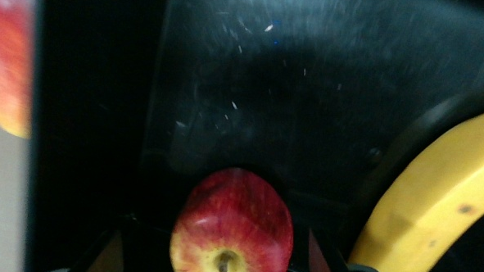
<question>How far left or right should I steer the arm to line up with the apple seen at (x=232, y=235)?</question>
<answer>right 0.7 centimeters</answer>
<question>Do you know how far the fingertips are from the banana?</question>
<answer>12.5 centimeters</answer>
